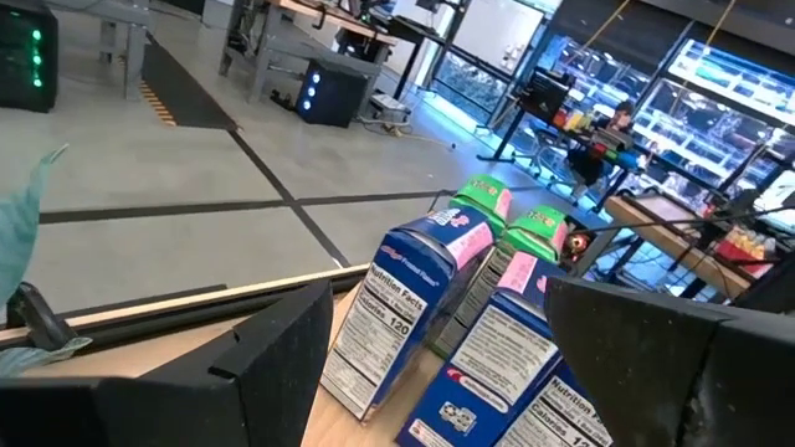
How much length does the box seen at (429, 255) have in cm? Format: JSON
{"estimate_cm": 14}
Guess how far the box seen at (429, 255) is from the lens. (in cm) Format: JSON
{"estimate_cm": 20}
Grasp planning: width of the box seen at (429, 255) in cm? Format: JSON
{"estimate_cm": 4}
